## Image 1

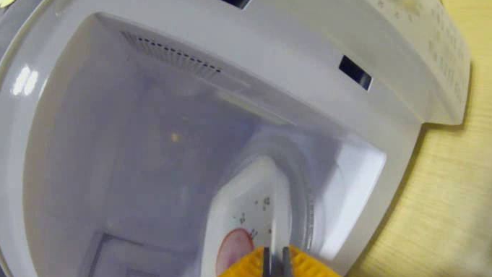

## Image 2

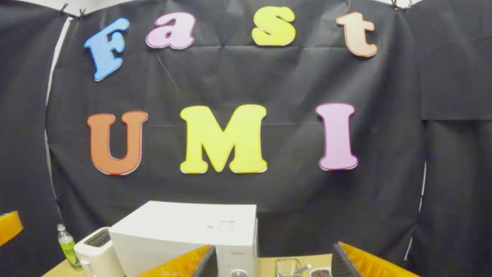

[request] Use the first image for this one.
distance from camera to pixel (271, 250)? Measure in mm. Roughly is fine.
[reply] About 125mm from the camera.
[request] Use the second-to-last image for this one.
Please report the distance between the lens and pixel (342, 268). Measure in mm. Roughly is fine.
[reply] Close to 129mm.
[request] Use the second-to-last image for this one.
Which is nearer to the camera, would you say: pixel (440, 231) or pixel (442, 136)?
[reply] Going with pixel (440, 231).
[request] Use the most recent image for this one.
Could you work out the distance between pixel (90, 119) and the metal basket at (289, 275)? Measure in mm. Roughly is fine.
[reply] They're about 1093mm apart.
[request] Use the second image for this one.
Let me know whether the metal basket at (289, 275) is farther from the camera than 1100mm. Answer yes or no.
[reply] No
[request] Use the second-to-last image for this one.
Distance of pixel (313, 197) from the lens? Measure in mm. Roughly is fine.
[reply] Maybe 150mm.
